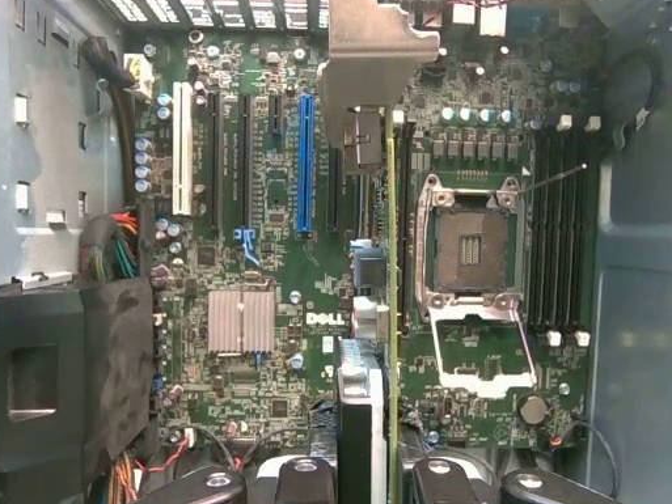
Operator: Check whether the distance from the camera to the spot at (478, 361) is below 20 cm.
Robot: nope
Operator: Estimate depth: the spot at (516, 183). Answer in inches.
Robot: roughly 14.2 in
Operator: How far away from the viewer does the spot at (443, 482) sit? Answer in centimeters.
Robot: roughly 10.0 cm
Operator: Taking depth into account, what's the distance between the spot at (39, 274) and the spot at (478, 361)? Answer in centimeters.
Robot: roughly 28.0 cm
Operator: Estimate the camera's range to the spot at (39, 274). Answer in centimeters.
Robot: roughly 24.3 cm
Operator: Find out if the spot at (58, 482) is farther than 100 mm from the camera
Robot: yep
